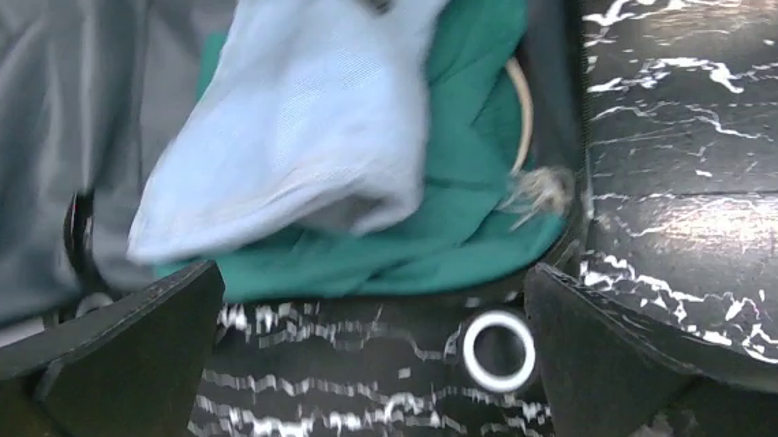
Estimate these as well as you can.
How far forward must the end effector still travel before its fingertips draw level with the towel near (255, 164)? Measure in mm. Answer: About 121 mm.
Could you tell me how far to the left or right the green garment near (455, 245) is from the fingers? Measure in mm. Answer: Right by 41 mm.
What's the along-axis gap between the gripper tips and the green garment? Measure in mm. Answer: About 82 mm.
The towel near (255, 164) sideways from the fingers: how far? Measure in mm. Answer: Left by 64 mm.
